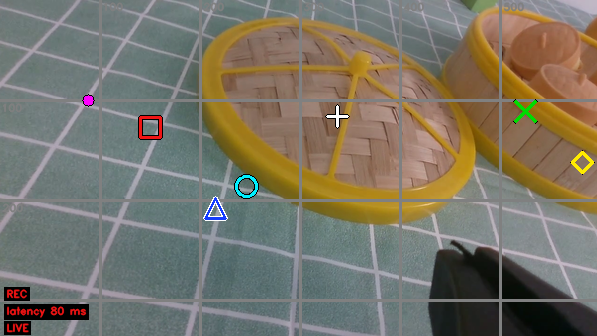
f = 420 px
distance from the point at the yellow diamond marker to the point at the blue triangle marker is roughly 0.272m
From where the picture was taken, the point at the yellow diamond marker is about 0.319m away.
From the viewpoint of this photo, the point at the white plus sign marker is 0.288m away.
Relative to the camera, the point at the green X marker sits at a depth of 0.323m.
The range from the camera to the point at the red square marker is 0.270m.
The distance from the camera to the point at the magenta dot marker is 0.270m.
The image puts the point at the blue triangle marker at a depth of 0.242m.
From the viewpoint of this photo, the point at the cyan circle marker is 0.260m away.
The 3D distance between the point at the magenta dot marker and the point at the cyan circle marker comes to 0.114m.
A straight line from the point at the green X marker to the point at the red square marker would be 0.271m long.
